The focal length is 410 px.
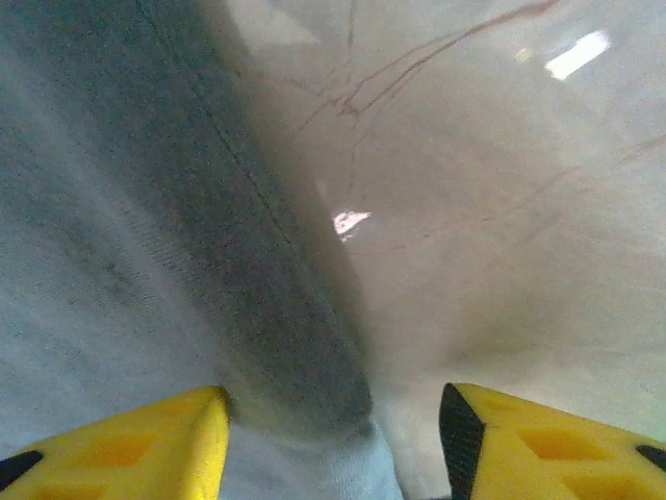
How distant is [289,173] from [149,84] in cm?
2.5

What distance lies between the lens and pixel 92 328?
97 mm

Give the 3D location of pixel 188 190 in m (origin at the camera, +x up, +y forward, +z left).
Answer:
(0.010, 0.068, 0.023)

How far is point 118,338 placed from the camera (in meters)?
0.098

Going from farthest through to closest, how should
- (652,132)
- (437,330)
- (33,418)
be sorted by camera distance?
(33,418), (437,330), (652,132)

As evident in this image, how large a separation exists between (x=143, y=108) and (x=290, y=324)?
4.6 centimetres

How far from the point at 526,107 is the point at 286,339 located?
0.058 metres

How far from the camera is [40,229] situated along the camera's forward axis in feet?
0.261

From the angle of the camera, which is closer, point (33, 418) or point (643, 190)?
point (643, 190)

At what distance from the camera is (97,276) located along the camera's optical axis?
86mm

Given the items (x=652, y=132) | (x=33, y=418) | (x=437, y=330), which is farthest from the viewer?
(x=33, y=418)

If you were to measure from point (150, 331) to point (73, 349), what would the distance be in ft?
0.087

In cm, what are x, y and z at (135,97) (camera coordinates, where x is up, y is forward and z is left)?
(2.3, 6.1, 2.9)

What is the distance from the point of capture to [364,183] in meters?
0.069

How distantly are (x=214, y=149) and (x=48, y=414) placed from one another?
0.381ft

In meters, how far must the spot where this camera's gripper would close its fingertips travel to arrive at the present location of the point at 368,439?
0.018

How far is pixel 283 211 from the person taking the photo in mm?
73

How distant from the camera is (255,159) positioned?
0.068 metres

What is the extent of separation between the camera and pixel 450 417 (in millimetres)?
85

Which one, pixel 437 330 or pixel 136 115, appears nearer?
pixel 136 115

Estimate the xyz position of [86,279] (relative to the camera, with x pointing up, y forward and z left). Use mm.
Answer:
(-6, 87, 52)

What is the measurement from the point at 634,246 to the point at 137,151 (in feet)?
0.278

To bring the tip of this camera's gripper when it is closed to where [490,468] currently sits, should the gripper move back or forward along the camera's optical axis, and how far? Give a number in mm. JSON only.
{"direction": "back", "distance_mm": 27}

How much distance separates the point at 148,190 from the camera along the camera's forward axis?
67mm

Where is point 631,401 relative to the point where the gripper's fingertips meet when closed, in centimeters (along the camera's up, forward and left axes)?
(0.0, 0.3, -7.0)

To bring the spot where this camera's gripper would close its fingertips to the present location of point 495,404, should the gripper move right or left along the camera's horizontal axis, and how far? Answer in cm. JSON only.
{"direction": "right", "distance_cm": 3.1}
